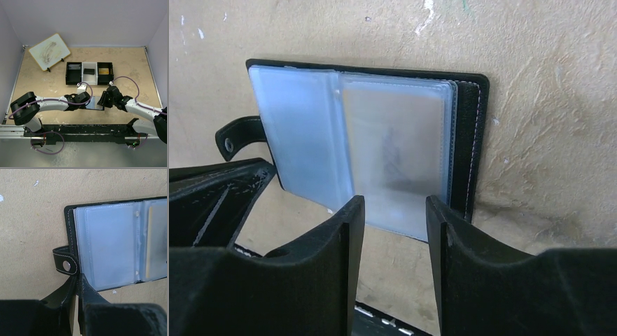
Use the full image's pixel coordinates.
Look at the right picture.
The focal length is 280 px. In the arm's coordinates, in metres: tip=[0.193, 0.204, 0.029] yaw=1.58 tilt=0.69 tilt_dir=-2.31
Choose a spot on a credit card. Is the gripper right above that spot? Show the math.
Credit card: at (393, 150)
Going straight down, the gripper lands at: (404, 193)
Error right in the picture: about -0.006 m
Error up in the picture: about 0.025 m
Picture right, in the arm's axes = (cos(yaw), sin(yaw)) = (cos(1.58), sin(1.58)) = (-0.009, 1.000)
Picture up, in the arm's axes = (-sin(yaw), cos(yaw)) = (-1.000, -0.009)
Move = error right * picture right + error up * picture up = -0.006 * (-0.009, 1.000) + 0.025 * (-1.000, -0.009) = (-0.025, -0.006) m
Goal = tip + move = (0.193, 0.204) + (-0.025, -0.006) = (0.168, 0.198) m
Distance to move = sqrt((-0.025)^2 + (-0.006)^2) = 0.026 m
Lined up (within 0.02 m)? 0.026 >= 0.02, so no
